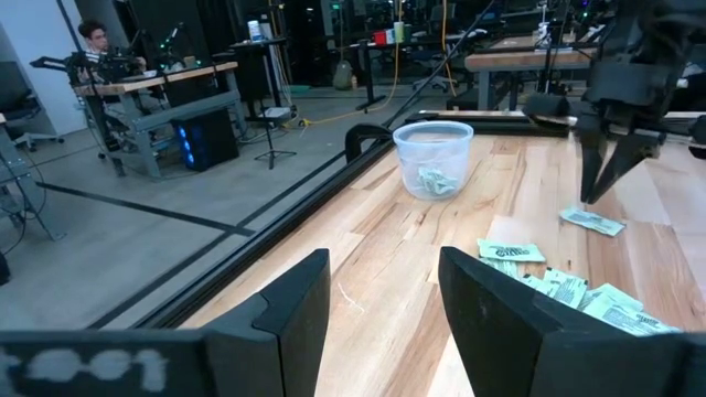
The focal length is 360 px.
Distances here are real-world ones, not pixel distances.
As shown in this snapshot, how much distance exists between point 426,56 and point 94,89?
2.95 meters

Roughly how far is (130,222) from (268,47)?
2.54 meters

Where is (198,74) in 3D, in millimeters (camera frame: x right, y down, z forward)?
(-1198, -977, 2695)

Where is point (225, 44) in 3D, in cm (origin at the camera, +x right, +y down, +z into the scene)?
(-135.0, -164.3, 367.9)

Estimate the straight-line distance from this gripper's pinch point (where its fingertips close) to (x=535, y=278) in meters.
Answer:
0.26

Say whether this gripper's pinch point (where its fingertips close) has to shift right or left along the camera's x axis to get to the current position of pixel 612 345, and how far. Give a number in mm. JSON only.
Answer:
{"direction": "right", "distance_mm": 23}

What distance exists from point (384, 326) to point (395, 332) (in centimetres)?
1.1

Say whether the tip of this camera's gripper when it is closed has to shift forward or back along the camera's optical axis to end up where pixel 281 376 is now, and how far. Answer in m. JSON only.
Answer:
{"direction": "back", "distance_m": 0.052}

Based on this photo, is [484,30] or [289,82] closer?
[484,30]

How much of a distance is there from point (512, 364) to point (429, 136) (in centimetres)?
47.0

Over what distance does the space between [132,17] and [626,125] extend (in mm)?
3580

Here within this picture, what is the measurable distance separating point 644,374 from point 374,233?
1.270 feet

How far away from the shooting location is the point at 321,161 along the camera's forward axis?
303.3 centimetres

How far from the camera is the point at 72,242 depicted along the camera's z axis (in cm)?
223.3

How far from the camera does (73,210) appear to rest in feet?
8.84

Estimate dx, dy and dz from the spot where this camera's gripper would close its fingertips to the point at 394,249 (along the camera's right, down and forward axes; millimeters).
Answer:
(32, 32, 282)

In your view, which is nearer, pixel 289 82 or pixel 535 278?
pixel 535 278

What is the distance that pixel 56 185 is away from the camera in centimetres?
325.0

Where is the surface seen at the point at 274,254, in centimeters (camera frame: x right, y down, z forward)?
(-9.4, 5.9, 41.0)

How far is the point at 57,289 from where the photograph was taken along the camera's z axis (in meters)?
1.78

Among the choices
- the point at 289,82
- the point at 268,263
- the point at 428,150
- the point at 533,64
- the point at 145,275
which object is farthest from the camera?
the point at 289,82

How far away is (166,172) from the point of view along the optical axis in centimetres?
322.6

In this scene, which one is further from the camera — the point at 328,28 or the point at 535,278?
the point at 328,28

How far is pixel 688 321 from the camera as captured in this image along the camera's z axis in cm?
26.6

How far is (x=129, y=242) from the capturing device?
7.051 feet

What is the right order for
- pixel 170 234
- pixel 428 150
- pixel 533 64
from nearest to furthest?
1. pixel 428 150
2. pixel 533 64
3. pixel 170 234

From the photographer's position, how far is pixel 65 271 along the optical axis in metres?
1.92
